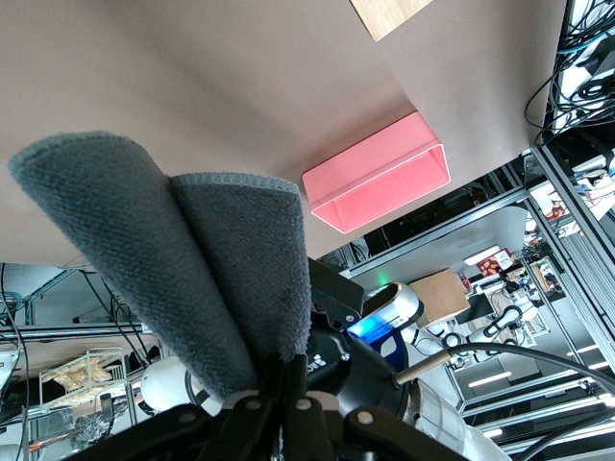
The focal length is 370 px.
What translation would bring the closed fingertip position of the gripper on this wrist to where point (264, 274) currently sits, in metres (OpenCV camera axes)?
(-0.009, -0.046, -0.010)

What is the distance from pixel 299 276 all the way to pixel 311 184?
721 millimetres

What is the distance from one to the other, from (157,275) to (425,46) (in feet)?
2.19

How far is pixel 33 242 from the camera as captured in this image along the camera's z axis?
759mm

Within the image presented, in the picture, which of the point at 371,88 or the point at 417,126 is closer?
the point at 371,88

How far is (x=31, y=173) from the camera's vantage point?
0.374 ft

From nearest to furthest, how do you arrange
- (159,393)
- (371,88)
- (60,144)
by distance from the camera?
(60,144), (159,393), (371,88)

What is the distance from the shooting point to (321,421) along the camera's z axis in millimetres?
107

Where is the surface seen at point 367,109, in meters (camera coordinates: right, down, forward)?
(0.115, -0.254, 0.751)

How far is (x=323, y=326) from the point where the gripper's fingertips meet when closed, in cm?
12.5

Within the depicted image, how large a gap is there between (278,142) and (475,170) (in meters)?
0.83

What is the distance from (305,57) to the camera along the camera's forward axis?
1.895 feet

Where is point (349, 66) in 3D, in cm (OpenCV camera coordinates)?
(6.5, -28.3, 62.5)

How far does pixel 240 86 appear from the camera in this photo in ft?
1.93

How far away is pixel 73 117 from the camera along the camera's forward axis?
0.54 metres

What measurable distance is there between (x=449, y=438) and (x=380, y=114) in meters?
0.63

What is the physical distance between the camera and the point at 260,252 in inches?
5.98

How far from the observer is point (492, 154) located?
3.933 feet

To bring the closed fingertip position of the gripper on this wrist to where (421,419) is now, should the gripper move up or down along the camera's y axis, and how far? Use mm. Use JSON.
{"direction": "down", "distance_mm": 95}

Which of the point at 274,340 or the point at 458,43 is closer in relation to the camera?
the point at 274,340

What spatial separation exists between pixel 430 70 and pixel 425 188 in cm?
33.9

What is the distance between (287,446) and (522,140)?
52.78 inches

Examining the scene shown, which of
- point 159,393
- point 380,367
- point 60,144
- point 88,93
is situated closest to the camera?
point 60,144

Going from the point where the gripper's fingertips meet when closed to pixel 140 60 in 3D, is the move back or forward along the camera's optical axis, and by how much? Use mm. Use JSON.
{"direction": "forward", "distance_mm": 327}

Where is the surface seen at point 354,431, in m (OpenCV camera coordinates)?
(0.012, 0.056, 0.105)

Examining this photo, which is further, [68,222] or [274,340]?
[274,340]

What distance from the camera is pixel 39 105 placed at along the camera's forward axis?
1.653 feet
